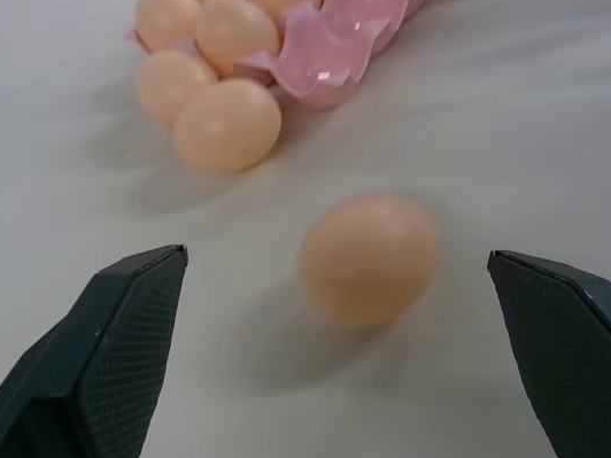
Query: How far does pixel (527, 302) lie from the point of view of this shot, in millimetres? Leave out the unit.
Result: 87
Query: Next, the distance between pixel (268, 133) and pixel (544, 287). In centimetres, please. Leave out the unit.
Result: 13.9
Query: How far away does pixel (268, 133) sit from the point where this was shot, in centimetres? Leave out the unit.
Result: 19.6
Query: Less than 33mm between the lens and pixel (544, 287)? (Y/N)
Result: N
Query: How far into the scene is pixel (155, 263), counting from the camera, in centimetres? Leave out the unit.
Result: 8.5
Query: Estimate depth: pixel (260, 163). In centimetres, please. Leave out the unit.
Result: 21.9
